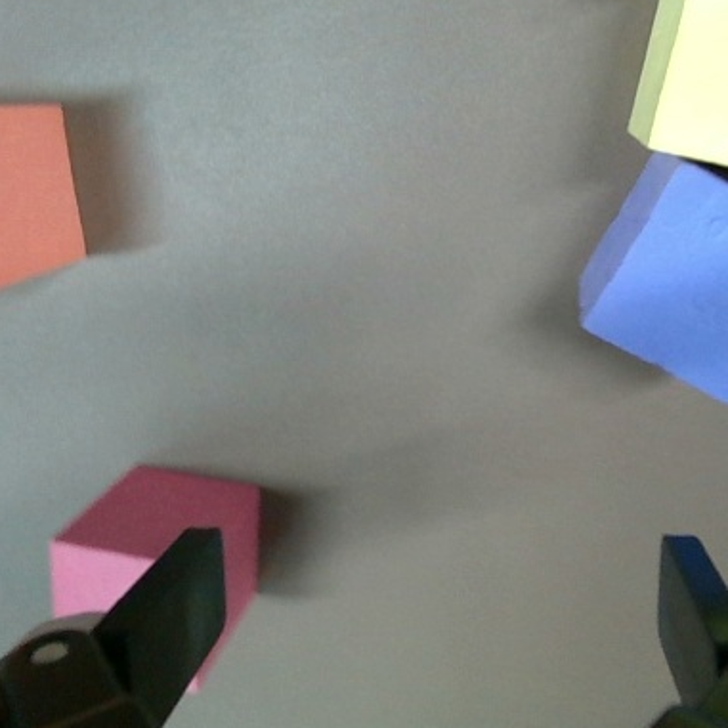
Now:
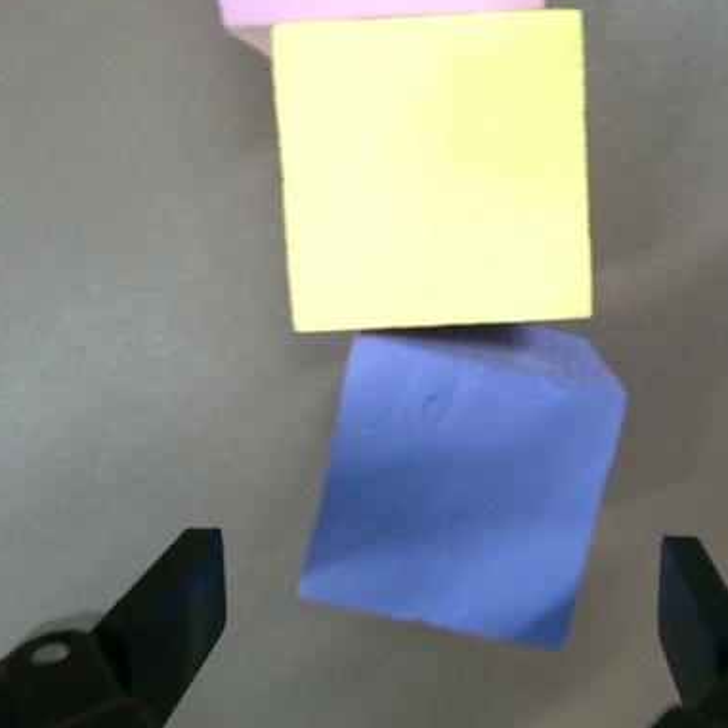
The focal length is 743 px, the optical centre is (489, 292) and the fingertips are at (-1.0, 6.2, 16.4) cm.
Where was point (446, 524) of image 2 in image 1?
[697, 306]
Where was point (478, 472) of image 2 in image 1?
out of view
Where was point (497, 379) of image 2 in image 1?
out of view
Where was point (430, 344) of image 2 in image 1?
[727, 182]
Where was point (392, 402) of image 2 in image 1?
[690, 213]
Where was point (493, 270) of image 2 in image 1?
out of view
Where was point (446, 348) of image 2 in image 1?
out of view
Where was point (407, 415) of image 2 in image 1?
[696, 225]
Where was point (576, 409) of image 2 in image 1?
out of view
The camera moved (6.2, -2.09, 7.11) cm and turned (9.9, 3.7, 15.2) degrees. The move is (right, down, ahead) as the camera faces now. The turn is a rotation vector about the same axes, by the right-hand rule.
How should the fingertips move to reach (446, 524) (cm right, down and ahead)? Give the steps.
In image 1: (697, 306)
Lens distortion: small
Corrected for the turn = (697, 306) rotated by (-9.9, -3.7, -15.2) degrees = (662, 384)
Parallax in x = 662 - 446 = 216 px
Pixels from centre = 662 - 489 = 173 px
Depth = (focal length * move right - pixels from centre * move ahead) / parallax = (743 * 6.2 - 173 * 7.11) / 216 = (4606.6 - 1230.03) / 216 = 3376.57 / 216 = 15.6 cm
Right of the camera = (x - centre x) * depth / focal length = (446 - 489) * 15.6 / 743 = -0.9 cm
Down from the camera = (y - centre y) * depth / focal length = (524 - 292) * 15.6 / 743 = 4.9 cm
From the fingertips = (right, down, depth) - fingertips = (-0.9, 4.9, 15.6) - (-1.0, 6.2, 16.4) = (0.1, -1.3, -0.8) cm
Is that point where the fingertips would close? maybe
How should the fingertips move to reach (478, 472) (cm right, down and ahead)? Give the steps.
In image 1: out of view, so can't triangulate
Depth ~ 15.4 cm
Right of the camera = (x - centre x) * depth / focal length = (478 - 489) * 15.4 / 743 = -0.2 cm
Down from the camera = (y - centre y) * depth / focal length = (472 - 292) * 15.4 / 743 = 3.7 cm
From the fingertips = (right, down, depth) - fingertips = (-0.2, 3.7, 15.4) - (-1.0, 6.2, 16.4) = (0.8, -2.5, -1.0) cm
Is that point where the fingertips would close? no
